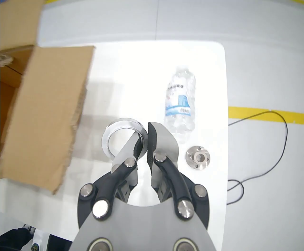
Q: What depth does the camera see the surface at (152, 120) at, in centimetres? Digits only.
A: 31.0
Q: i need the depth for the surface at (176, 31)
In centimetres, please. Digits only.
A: 105.4
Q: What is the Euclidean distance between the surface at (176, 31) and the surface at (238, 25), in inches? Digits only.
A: 24.6
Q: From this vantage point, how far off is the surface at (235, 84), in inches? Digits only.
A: 34.2
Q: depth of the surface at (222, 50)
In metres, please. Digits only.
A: 0.321
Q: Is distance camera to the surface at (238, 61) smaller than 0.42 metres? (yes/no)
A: no
